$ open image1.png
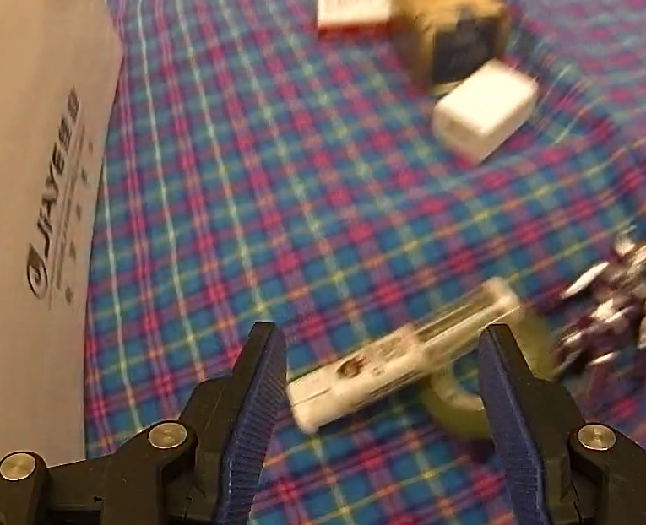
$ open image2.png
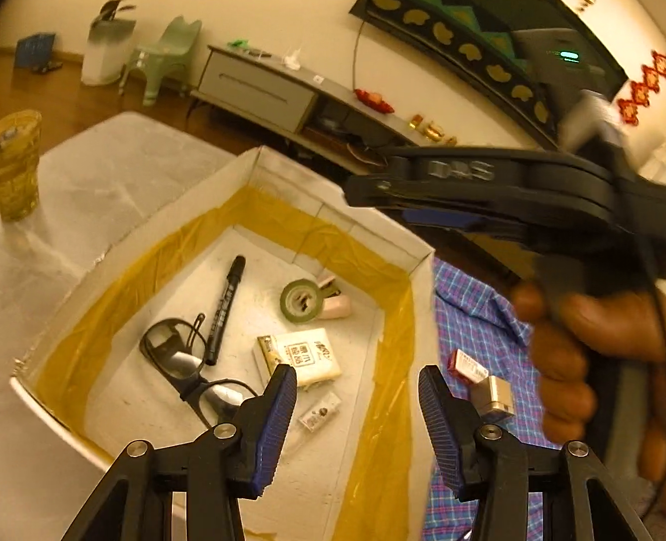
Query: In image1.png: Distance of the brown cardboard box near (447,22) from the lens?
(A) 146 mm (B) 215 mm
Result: (B) 215 mm
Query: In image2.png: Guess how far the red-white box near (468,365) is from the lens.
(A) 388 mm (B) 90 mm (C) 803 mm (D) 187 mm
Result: (A) 388 mm
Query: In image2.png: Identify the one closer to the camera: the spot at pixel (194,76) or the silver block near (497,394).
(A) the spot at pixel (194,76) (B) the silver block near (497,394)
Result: (B) the silver block near (497,394)
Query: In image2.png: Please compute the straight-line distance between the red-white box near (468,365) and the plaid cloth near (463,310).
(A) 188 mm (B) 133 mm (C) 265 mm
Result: (B) 133 mm
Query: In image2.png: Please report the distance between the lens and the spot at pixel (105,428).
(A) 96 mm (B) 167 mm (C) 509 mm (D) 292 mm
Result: (B) 167 mm
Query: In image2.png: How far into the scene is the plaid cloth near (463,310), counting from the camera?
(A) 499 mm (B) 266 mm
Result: (A) 499 mm
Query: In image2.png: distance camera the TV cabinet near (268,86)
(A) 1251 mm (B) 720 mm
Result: (A) 1251 mm
